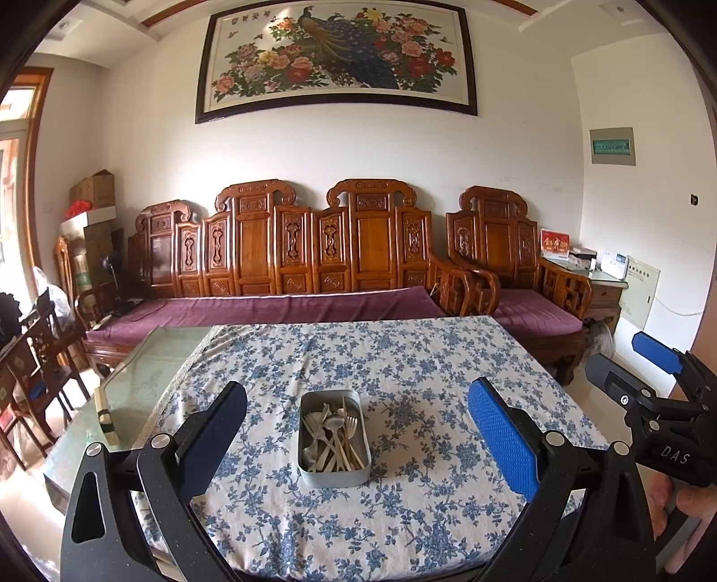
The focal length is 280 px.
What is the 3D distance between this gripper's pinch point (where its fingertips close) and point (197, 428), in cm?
7.8

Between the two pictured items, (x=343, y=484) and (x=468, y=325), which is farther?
(x=468, y=325)

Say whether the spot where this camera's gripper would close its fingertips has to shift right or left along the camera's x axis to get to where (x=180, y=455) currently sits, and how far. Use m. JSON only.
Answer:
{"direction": "left", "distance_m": 0.054}

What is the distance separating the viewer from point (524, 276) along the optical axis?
1614 mm

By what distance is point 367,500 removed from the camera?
0.373m

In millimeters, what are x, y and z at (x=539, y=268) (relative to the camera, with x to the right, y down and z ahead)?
(1234, -248, 1569)

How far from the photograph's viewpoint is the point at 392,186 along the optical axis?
1.494 m

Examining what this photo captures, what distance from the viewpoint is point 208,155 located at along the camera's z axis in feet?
4.522

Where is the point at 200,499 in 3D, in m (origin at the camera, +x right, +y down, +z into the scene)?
(-0.275, 0.341, 0.334)

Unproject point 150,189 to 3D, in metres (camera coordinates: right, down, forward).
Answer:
(-1.461, -0.811, 1.403)

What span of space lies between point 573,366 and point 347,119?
1969 millimetres

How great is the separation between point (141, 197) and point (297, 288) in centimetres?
139.0

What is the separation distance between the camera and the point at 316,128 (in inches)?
54.41

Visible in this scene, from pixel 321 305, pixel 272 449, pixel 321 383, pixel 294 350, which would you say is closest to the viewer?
pixel 272 449

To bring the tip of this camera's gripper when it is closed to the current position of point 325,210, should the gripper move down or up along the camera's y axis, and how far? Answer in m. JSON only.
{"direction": "up", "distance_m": 0.583}

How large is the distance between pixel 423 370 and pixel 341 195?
46.15 inches

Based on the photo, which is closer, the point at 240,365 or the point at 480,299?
the point at 240,365

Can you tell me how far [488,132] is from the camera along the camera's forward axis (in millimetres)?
1401

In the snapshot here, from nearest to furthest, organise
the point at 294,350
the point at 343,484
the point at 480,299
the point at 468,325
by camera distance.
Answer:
the point at 343,484 → the point at 294,350 → the point at 468,325 → the point at 480,299

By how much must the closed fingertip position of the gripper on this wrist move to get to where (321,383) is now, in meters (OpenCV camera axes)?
(-0.092, 0.163, 0.542)

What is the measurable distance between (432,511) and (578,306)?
1.486m

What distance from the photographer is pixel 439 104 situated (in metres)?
1.323

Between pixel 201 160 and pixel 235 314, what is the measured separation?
1053mm

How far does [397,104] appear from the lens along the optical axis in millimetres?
1334

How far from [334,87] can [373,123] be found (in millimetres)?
341

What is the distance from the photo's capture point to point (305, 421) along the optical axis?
0.517 metres

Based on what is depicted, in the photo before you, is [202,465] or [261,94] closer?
[202,465]
